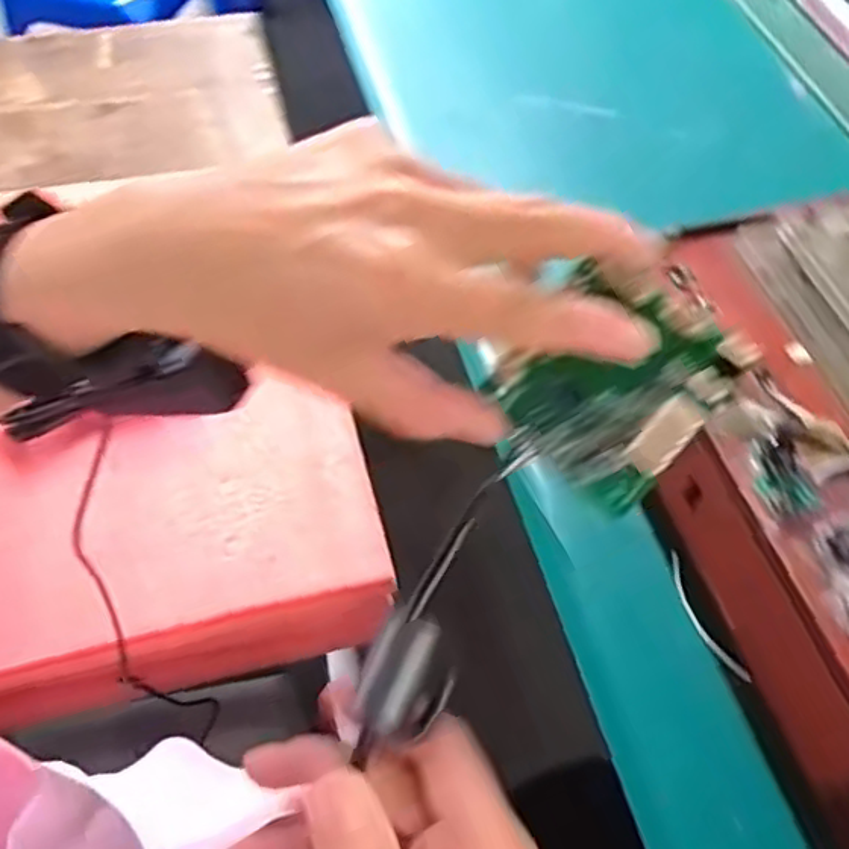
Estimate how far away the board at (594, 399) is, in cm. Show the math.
Edge pixels: (676, 291), (549, 463)
True span: about 6.0 cm
Span in pixels = sqrt((676 - 549)^2 + (463 - 291)^2) = 214 px
Focal length: about 850 px
Depth = focal length * true span / span in pixels = 850 * 6.0 / 214 = 23.8 cm
